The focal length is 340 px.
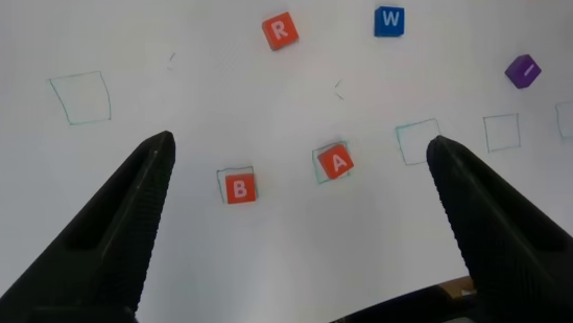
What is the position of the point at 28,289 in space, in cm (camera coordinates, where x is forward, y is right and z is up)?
(6.6, -5.2, -2.6)

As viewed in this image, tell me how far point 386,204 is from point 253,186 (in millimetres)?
168

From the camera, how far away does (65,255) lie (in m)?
0.072

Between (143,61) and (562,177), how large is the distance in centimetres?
55.4

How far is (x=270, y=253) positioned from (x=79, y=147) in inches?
9.25

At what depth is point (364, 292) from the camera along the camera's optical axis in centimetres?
41.9

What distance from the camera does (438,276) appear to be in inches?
17.35

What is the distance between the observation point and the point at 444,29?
41.4 cm

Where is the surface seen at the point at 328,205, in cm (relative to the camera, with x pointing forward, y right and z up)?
(40.0, 4.9, -5.1)

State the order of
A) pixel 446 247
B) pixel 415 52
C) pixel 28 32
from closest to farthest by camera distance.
pixel 28 32
pixel 415 52
pixel 446 247

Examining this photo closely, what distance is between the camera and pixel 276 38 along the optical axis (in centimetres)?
35.7

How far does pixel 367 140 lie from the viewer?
0.404m

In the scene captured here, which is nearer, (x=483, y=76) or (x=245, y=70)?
(x=245, y=70)

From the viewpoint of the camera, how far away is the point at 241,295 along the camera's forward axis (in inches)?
15.18

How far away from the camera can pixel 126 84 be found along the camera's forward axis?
0.343 metres

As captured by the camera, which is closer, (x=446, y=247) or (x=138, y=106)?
(x=138, y=106)

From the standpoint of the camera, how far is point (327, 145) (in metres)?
0.394

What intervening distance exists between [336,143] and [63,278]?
0.347 m

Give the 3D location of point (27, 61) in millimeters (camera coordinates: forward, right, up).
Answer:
(321, -258, 100)

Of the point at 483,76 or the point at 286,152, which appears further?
the point at 483,76

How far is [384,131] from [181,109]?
0.237 m

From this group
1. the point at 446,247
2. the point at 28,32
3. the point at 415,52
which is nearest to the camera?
the point at 28,32

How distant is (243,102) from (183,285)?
0.700ft
